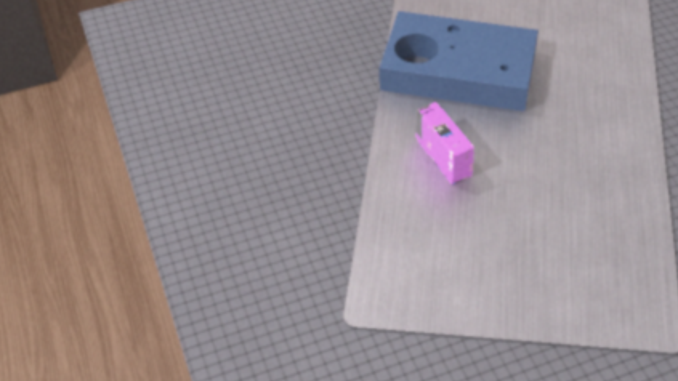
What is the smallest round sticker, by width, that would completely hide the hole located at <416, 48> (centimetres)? 3.5
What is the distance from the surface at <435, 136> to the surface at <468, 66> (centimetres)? 8.3
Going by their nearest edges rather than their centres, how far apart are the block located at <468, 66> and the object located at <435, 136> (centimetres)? 3.5
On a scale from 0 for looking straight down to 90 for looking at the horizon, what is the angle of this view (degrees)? 41
